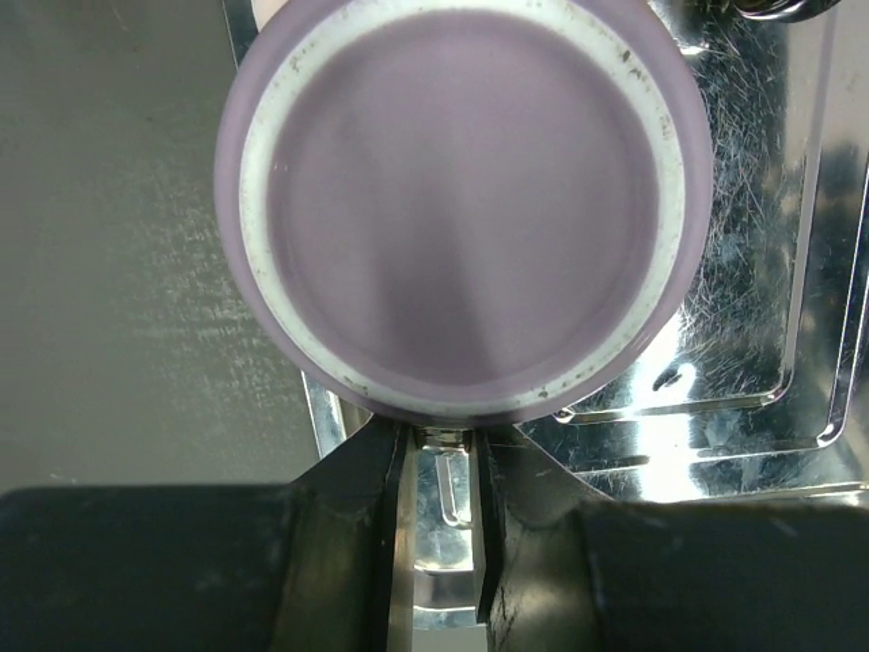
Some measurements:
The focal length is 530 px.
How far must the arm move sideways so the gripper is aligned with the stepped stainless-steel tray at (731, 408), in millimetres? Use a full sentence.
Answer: The arm's lateral step to align the jaws with the stepped stainless-steel tray at (731, 408) is 107 millimetres right.
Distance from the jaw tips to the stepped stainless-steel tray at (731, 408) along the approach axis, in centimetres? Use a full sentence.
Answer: Ignoring sideways offset, the stepped stainless-steel tray at (731, 408) is ahead of the fingertips along the gripper's pointing direction by 2.4 centimetres.
